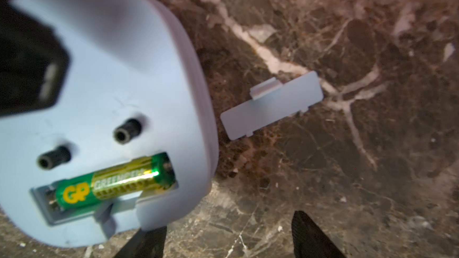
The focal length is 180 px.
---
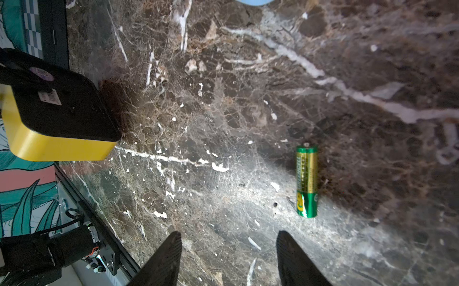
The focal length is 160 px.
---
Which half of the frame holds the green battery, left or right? right
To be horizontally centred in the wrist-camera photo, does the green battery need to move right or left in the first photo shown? right
